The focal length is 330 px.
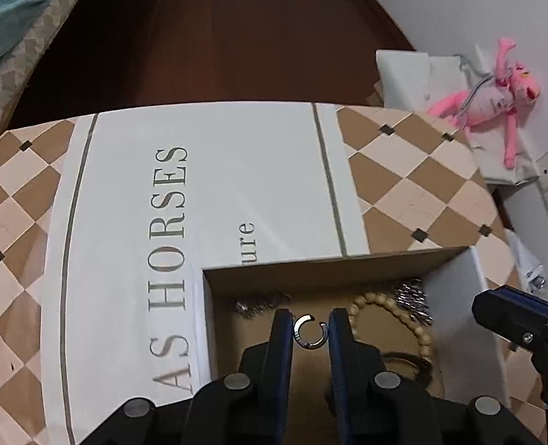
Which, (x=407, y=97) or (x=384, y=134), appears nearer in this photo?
(x=384, y=134)

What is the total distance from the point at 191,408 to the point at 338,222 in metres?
0.22

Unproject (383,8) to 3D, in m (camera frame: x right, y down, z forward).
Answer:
(0.460, -0.972, 1.180)

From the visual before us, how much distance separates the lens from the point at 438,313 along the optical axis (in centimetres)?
22.2

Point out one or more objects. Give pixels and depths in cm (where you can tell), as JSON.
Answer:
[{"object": "wooden bead bracelet", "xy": [393, 308]}, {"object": "silver chain", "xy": [255, 302]}, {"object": "open cardboard box", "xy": [332, 267], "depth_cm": 18.8}, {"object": "patterned table", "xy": [251, 180], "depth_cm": 27.3}, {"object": "small silver open ring", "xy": [309, 333]}]

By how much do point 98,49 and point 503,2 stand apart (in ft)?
4.38

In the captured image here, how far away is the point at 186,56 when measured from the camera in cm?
98.3

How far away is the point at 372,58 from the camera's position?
111.2cm

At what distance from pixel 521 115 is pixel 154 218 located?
2.831 ft

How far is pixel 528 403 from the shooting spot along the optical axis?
0.20 metres

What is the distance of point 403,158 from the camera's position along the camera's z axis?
306mm

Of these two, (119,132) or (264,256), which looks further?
(119,132)

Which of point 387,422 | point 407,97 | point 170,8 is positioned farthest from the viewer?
point 170,8

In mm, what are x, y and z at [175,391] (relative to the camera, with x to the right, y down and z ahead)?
(-70, 114, 195)

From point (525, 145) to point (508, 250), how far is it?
1.917 feet

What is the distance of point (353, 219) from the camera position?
0.880ft

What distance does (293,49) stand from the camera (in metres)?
1.06

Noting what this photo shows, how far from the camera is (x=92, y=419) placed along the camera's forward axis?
17.5 cm
